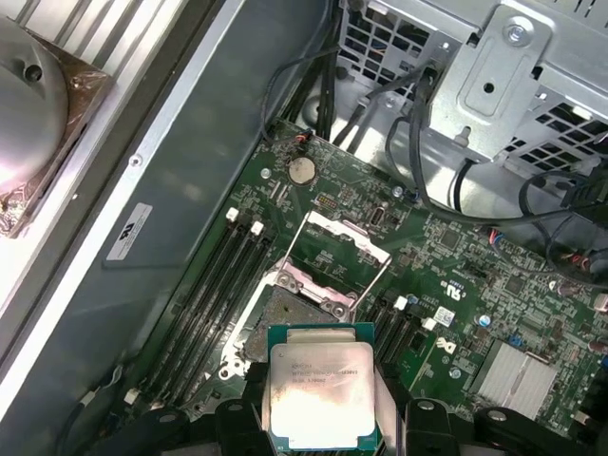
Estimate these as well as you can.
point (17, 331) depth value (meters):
0.135
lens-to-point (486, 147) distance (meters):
0.205
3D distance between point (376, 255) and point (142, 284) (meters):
0.163
